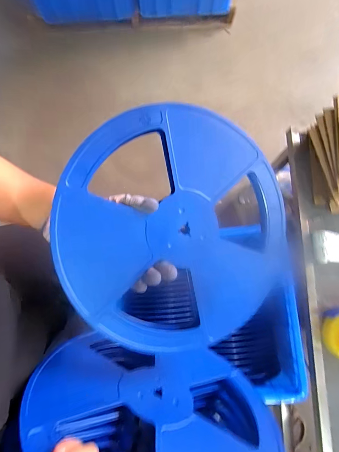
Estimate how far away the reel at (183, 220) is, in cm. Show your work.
Edges: (167, 103), (167, 351)
Physical size ≈ 33.2 cm
Size in the image = 351 - 103 = 248 px
Focal length ≈ 260 px
Depth = focal length · physical size / size in the image = 260 · 33.2 / 248 = 34.8 cm
